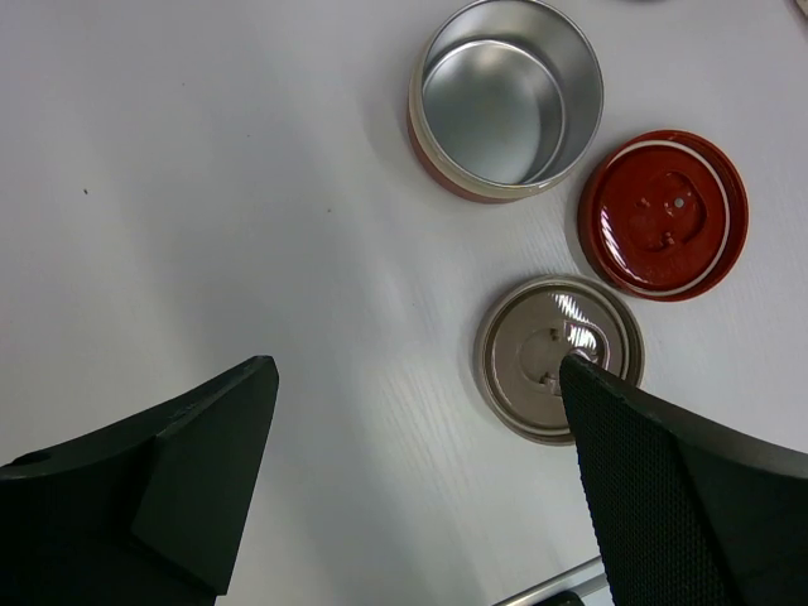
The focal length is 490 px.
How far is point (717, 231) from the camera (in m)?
0.346
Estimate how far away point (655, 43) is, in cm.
34.3
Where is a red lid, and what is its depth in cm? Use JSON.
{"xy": [663, 213], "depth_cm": 34.4}
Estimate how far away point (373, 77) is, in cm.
32.2
